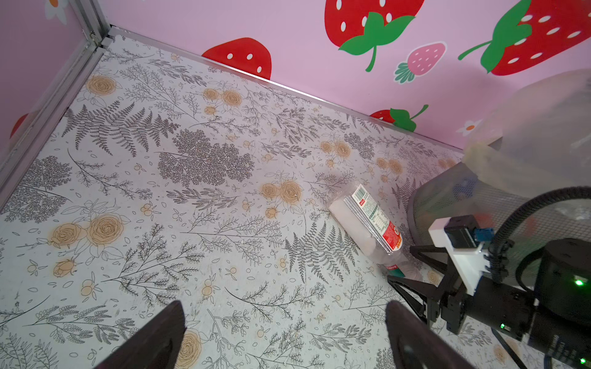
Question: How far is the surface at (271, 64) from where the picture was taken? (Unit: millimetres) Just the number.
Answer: 472

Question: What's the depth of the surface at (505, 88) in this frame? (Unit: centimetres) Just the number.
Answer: 48.0

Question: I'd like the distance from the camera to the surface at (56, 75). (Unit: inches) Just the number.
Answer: 14.2

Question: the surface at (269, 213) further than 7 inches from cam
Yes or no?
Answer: yes

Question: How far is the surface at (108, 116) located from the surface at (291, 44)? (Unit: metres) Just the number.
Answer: 0.360

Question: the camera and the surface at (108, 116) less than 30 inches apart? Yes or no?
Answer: yes

